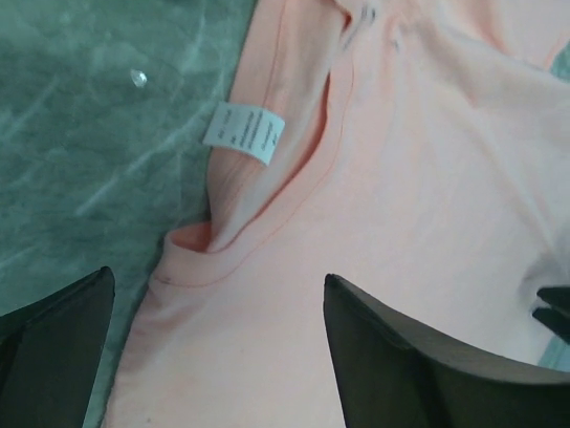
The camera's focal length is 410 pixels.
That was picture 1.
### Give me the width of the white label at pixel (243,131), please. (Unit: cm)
3.3 centimeters

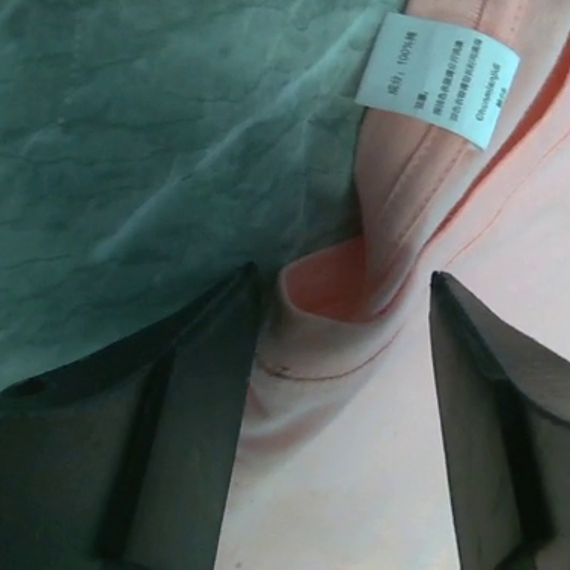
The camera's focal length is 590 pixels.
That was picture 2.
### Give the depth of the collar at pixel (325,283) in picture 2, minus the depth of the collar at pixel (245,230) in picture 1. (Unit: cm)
-7.2 centimeters

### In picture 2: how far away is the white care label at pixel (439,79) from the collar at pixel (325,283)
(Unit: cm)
5.9 centimeters

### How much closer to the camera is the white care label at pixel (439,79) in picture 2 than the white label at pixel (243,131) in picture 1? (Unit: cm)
5.9 centimeters

